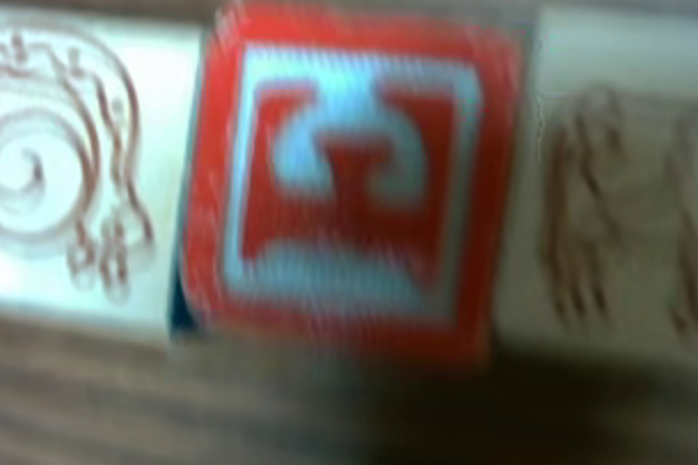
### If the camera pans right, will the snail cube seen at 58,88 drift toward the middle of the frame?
no

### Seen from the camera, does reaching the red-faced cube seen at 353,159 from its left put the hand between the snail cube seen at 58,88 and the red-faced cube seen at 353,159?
yes

